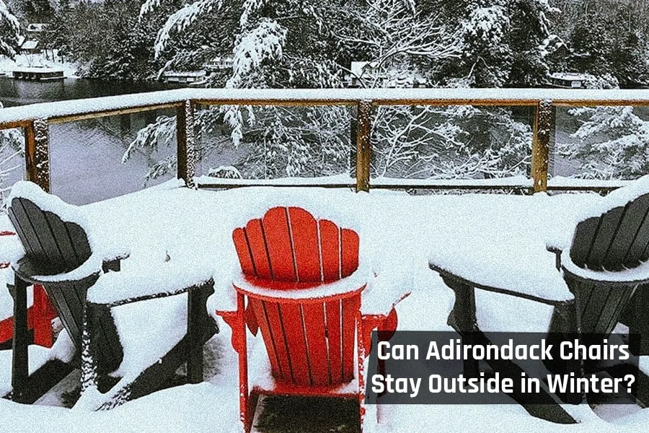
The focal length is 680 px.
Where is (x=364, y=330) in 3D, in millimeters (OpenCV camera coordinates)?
(126, 359, 2135)

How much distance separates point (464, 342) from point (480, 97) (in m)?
3.20

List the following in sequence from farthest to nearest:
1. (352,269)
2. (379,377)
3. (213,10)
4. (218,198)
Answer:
(213,10)
(218,198)
(379,377)
(352,269)

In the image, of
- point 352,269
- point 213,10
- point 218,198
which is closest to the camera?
point 352,269

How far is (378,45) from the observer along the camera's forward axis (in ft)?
34.6

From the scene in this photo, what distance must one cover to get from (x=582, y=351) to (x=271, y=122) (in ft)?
25.9

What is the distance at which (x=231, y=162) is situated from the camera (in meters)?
10.1

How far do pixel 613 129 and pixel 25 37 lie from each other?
11090 mm

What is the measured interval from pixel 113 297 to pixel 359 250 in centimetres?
86

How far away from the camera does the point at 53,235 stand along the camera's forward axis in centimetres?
244

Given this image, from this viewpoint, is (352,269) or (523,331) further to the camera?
(523,331)

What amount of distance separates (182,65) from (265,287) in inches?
338

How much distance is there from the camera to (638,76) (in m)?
13.5

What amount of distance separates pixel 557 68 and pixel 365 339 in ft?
38.0

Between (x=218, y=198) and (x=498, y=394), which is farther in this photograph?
(x=218, y=198)

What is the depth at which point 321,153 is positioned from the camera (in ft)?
34.0

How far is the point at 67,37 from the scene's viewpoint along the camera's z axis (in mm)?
17406

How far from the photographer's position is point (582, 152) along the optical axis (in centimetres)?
1119

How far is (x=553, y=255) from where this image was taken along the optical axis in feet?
14.1

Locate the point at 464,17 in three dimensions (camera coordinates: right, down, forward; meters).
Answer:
(2.28, -3.25, 11.11)

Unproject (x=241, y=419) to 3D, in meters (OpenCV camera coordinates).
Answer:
(-0.28, 0.69, 2.29)

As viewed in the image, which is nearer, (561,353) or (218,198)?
(561,353)

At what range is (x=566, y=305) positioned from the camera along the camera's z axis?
7.41 feet
